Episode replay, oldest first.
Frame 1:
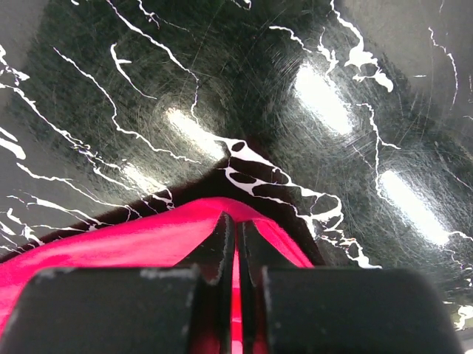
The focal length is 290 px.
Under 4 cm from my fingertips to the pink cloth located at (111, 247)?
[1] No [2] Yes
[1] No
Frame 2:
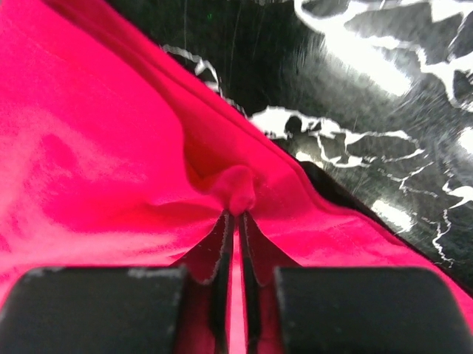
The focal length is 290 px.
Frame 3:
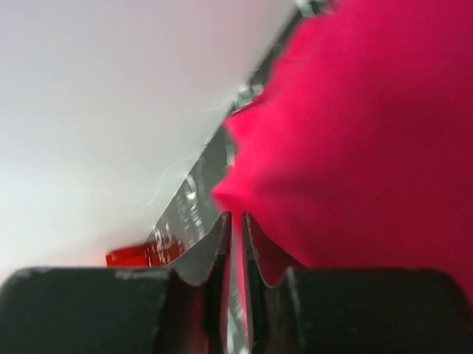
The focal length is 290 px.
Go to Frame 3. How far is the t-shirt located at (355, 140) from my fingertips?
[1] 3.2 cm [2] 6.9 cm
[2] 6.9 cm
